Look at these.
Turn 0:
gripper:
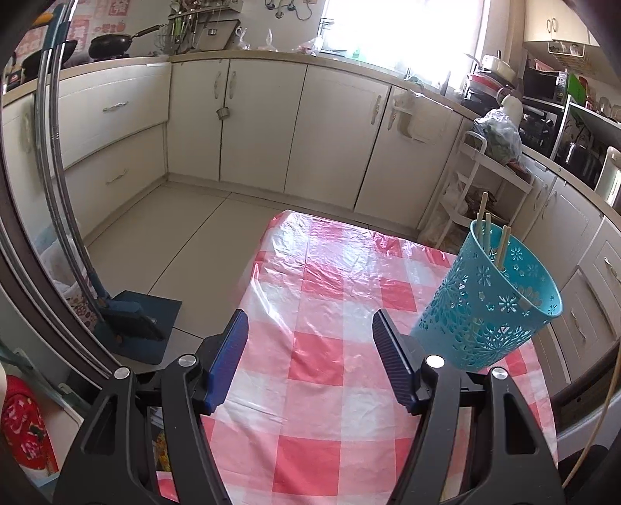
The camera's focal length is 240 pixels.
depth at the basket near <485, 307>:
14.5 centimetres
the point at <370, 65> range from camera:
115.5 centimetres
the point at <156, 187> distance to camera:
117.2 centimetres
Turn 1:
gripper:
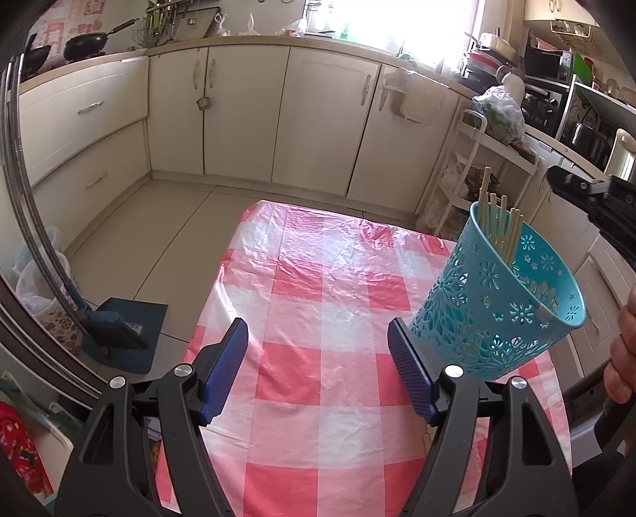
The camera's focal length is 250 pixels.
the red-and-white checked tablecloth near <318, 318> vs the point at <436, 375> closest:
The point at <436, 375>
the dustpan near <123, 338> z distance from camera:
38.1 centimetres
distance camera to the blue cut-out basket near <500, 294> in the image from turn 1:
10.7 centimetres
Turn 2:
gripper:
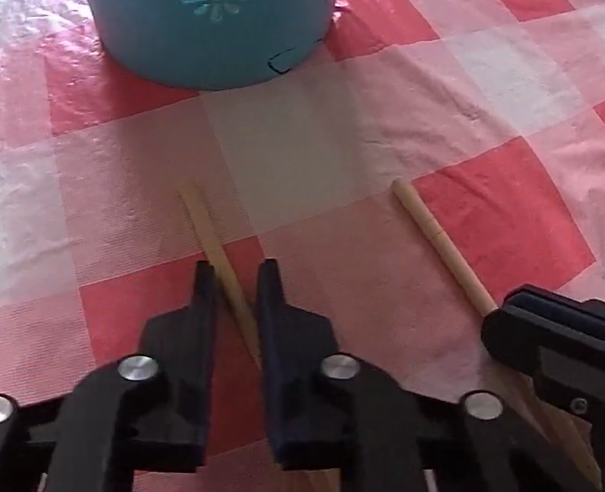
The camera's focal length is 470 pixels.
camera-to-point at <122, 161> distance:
14.4 centimetres
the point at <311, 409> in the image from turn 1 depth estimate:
17.7 centimetres
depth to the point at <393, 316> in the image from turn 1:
26.5 centimetres
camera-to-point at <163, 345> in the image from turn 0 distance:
55.5 centimetres
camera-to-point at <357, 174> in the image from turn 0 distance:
109.1 centimetres
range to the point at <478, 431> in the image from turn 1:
16.4 centimetres
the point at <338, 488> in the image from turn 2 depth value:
11.4 centimetres
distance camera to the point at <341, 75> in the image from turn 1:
77.7 centimetres
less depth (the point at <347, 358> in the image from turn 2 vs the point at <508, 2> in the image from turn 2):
The point at <347, 358> in the image from turn 2
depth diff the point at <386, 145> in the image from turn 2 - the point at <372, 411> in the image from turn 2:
8.5 centimetres
